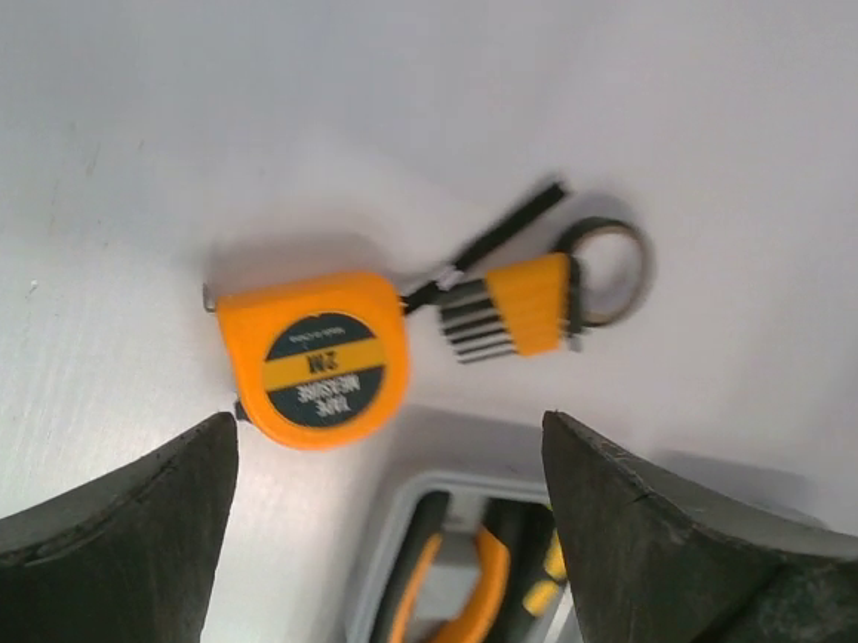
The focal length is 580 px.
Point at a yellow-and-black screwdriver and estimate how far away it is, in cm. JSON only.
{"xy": [535, 578], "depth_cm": 24.1}
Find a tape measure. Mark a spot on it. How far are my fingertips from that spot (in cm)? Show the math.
Where the fingertips would meet: pixel (388, 428), depth: about 14.9 cm
Tape measure: pixel (319, 348), depth: about 18.7 cm
Ahead = object depth - fingertip depth = 18.7 - 14.9 = 3.8 cm
Right of the fingertips: about -2.3 cm
Down from the fingertips: about -2.1 cm
Total distance = sqrt(ahead^2 + right^2 + down^2) = sqrt(3.8^2 + (-2.3)^2 + (-2.1)^2) = 4.9 cm
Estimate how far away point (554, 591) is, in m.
0.248
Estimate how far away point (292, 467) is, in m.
0.220
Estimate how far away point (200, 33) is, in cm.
16.7
